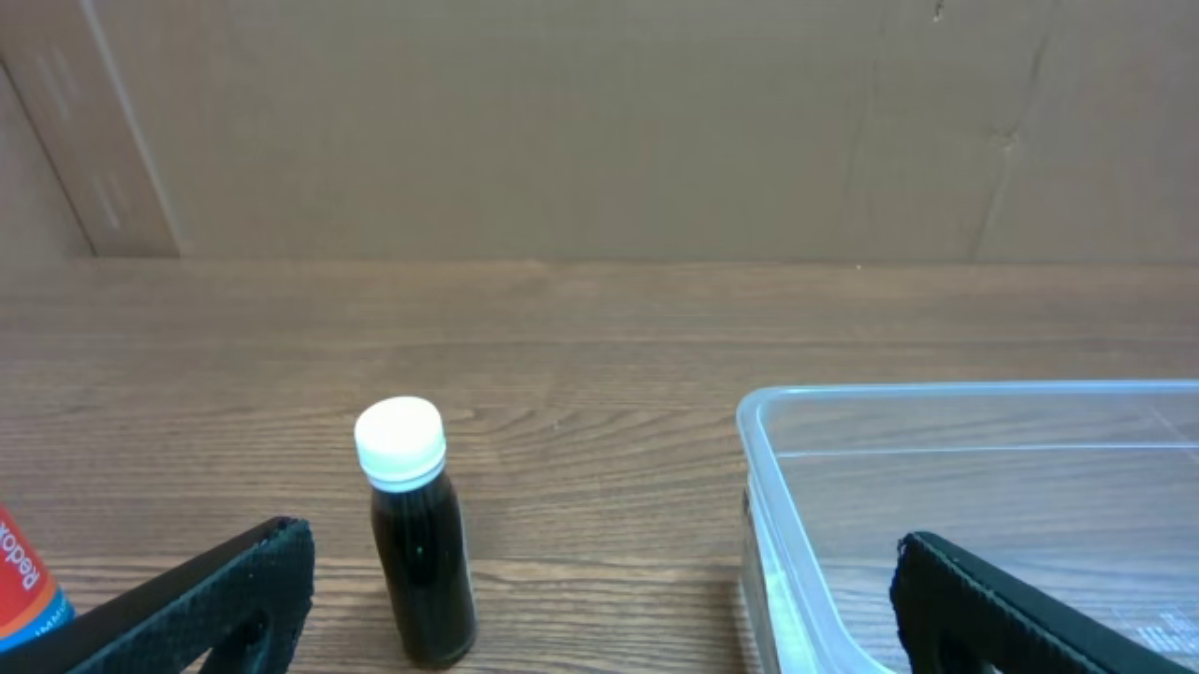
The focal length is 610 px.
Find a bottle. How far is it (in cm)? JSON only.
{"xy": [398, 429], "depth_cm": 20.8}
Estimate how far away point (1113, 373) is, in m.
0.445
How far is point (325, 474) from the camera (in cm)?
34.8
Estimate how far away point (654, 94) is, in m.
0.537
